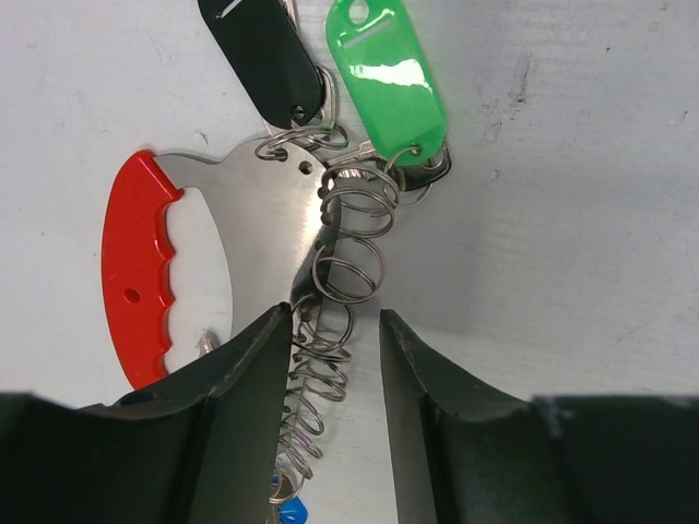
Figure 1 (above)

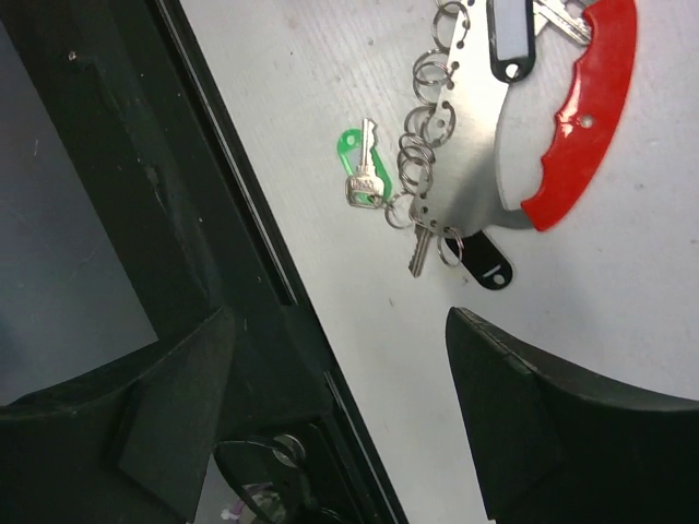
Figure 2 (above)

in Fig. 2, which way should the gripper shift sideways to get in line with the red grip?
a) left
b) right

b)

